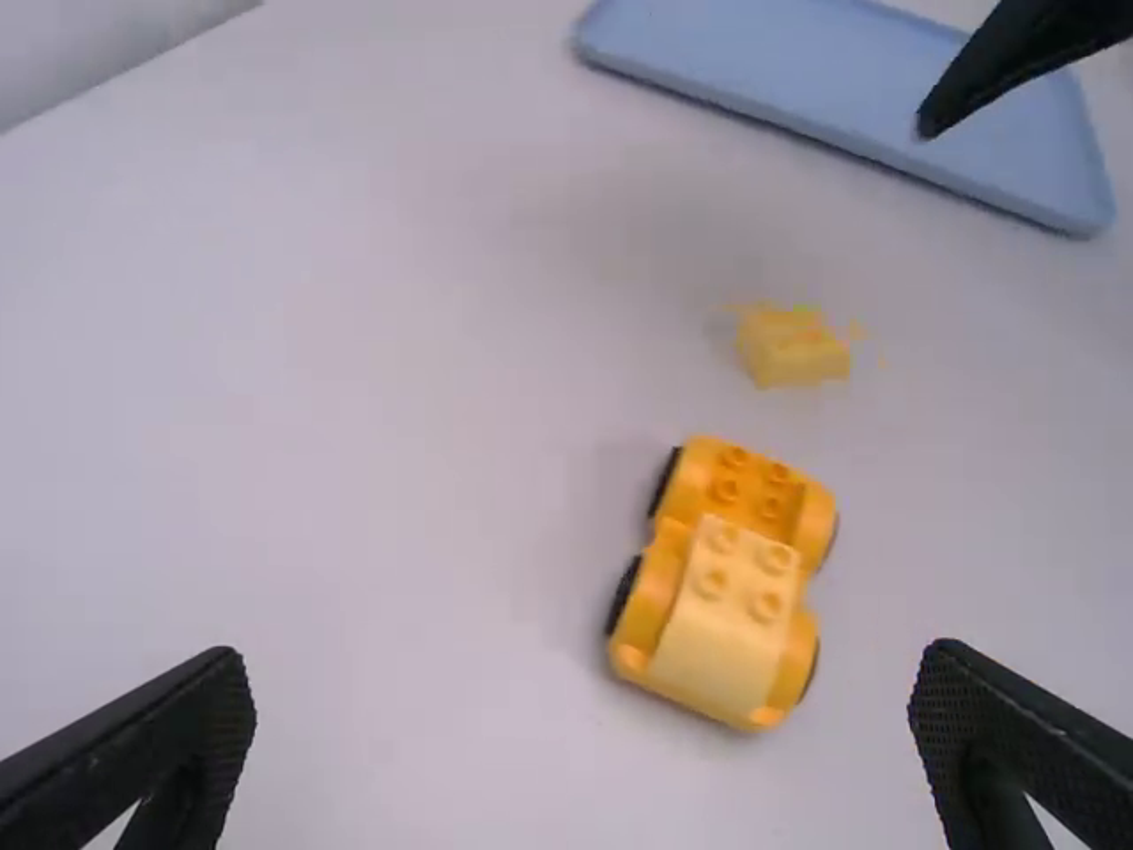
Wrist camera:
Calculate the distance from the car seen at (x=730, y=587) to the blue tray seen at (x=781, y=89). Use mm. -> ~419 mm
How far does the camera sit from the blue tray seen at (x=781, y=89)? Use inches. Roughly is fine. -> ~19 in
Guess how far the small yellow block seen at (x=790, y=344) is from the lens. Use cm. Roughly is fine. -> ~30 cm
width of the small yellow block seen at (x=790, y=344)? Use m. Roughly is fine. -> ~0.05 m
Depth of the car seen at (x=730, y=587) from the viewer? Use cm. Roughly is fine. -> ~20 cm
